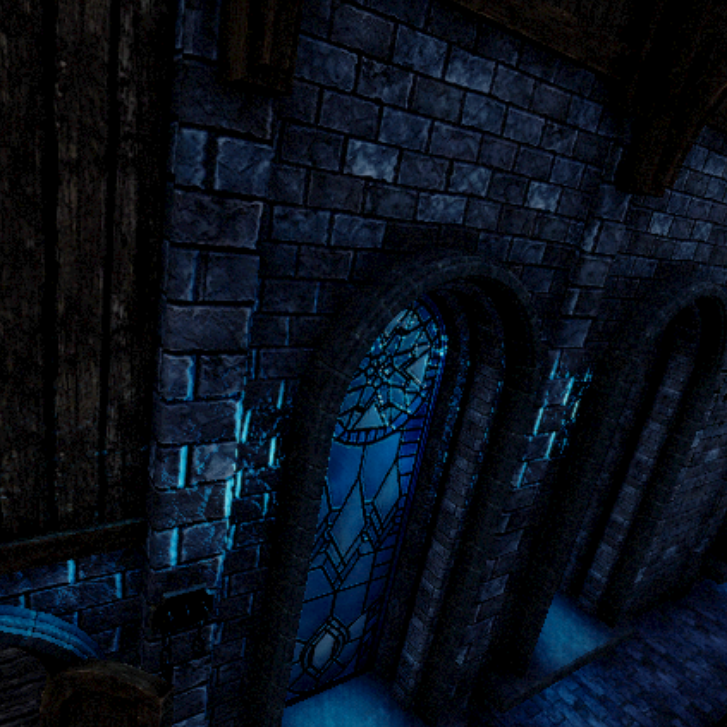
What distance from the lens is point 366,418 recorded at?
4.04 m

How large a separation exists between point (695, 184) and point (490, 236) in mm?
2392

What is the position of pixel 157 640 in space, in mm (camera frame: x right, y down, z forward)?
(-1177, 1568, 2982)

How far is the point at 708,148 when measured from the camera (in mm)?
4760

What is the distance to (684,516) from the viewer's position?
7.64 m

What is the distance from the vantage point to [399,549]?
482cm

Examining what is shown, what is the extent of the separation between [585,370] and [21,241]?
14.0ft

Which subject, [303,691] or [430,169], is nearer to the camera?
[430,169]

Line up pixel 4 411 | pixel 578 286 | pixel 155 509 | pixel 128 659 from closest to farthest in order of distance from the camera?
1. pixel 4 411
2. pixel 155 509
3. pixel 128 659
4. pixel 578 286

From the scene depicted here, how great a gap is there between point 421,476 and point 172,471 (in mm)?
2453

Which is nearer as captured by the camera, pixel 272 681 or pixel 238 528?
pixel 238 528

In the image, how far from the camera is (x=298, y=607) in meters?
3.27

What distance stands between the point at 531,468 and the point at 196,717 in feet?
10.3

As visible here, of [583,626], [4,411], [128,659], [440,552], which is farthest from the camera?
[583,626]

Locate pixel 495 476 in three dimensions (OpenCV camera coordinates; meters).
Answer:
(0.98, 0.86, 4.20)

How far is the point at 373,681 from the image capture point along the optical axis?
16.8 feet

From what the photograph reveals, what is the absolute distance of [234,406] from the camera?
2.78 metres

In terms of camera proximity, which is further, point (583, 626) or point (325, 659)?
point (583, 626)

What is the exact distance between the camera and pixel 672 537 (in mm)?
7654

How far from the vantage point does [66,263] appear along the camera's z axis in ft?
7.31

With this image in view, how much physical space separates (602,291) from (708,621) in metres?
6.58

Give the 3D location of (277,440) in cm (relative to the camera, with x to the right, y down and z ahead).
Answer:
(-50, 44, 311)

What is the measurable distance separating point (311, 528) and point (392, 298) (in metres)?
1.38
